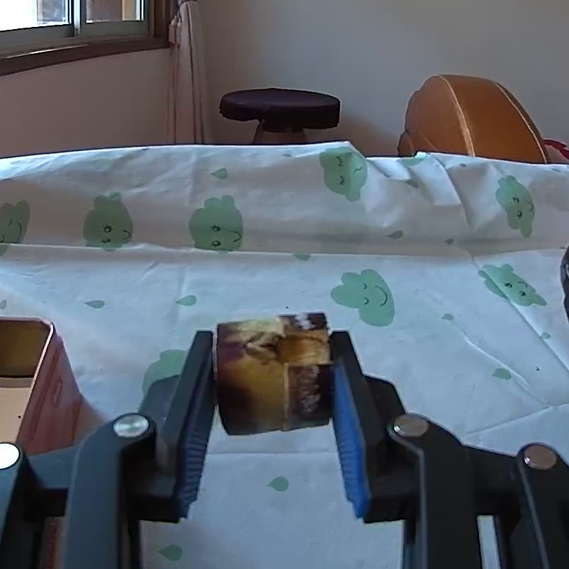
**Question:** Measure the width of the brown chunk at column 273, row 370 from the image. Measure in cm. No need to be exact. Answer in a sentence.
**Answer:** The brown chunk at column 273, row 370 is approximately 3 cm in width.

**Question:** From where this photo was taken, how far away is the brown chunk at column 273, row 370 (cm)? No need to be exact. Answer in a sentence.
**Answer:** Seen from the camera, the brown chunk at column 273, row 370 lies at a depth of 10 cm.

**Question:** Taking depth into account, what's the distance between the brown chunk at column 273, row 370 and the cloud-print tablecloth at column 256, row 261 (cm)? No need to be exact. Answer in a sentence.
**Answer:** The 3D distance between the brown chunk at column 273, row 370 and the cloud-print tablecloth at column 256, row 261 comes to 23 cm.

